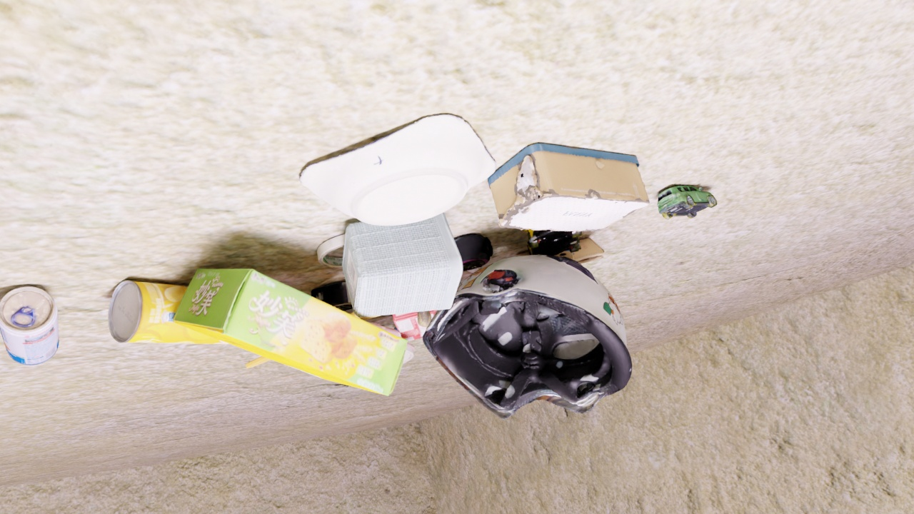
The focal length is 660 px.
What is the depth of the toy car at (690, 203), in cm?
86.8
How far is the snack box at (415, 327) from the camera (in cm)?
111.7
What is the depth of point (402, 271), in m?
0.681
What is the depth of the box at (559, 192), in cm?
70.5
